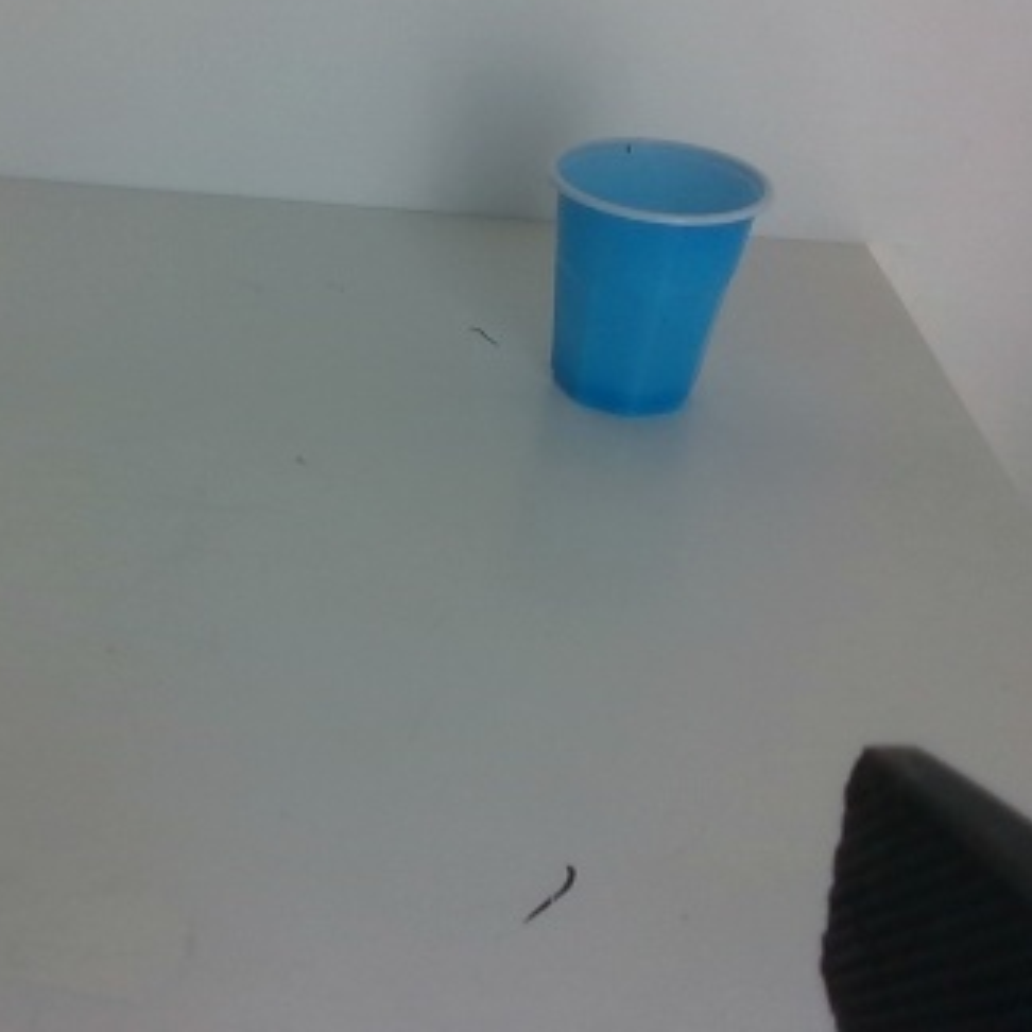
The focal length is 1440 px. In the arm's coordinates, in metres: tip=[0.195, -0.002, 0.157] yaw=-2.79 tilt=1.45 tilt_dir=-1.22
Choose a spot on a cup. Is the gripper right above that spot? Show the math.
Cup: pixel (651, 278)
Going straight down, the gripper lands: below the picture
Error right in the picture ≈ 0.095 m
Error up in the picture ≈ 0.339 m
Picture right, in the arm's axes = (cos(yaw), sin(yaw)) = (cos(-2.79), sin(-2.79)) = (-0.939, -0.344)
Picture up, in the arm's axes = (-sin(yaw), cos(yaw)) = (0.344, -0.939)
Move = error right · picture right + error up · picture up = 0.095 · (-0.939, -0.344) + 0.339 · (0.344, -0.939) = (0.027, -0.351) m
New position = tip + move = (0.195, -0.002) + (0.027, -0.351) = (0.222, -0.353) m
Length of the move = √(0.027² + (-0.351)²) = 0.352 m
Lined up (within 0.02 m)? 0.352 ≥ 0.02, so no
